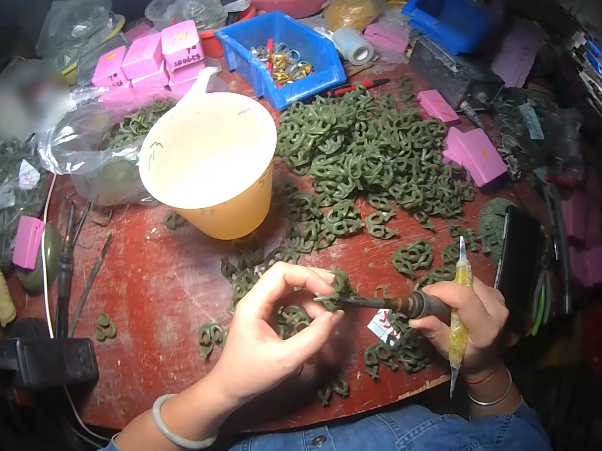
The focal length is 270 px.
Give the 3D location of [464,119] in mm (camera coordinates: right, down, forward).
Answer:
(292, -192, 389)

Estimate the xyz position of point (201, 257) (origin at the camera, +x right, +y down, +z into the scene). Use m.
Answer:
(-0.113, 0.036, 0.289)

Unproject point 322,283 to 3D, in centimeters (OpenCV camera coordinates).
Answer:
(1.7, 4.5, 20.9)

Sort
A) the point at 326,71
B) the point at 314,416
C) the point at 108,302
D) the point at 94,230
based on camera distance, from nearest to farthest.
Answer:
the point at 314,416
the point at 108,302
the point at 94,230
the point at 326,71

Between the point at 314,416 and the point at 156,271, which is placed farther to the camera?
the point at 156,271

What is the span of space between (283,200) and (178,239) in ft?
0.430

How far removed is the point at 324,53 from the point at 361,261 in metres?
0.299

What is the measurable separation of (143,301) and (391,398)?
1.012ft

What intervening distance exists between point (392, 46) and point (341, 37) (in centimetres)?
14.7

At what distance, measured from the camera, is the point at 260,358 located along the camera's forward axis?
0.176 m

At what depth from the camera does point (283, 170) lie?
331mm

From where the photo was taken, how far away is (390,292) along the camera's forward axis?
29.0 cm

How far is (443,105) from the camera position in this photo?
0.373m

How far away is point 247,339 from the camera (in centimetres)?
18.3

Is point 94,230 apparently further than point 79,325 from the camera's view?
Yes

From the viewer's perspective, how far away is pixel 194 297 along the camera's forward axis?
0.898 ft

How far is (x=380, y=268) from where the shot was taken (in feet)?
0.970

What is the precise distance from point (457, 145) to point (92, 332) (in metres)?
0.558

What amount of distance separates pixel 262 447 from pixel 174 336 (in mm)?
161

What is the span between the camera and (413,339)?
256 mm

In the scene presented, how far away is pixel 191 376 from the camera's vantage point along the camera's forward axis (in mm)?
242

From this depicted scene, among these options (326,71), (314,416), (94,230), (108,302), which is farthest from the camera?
(326,71)

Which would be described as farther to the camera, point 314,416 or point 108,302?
point 108,302
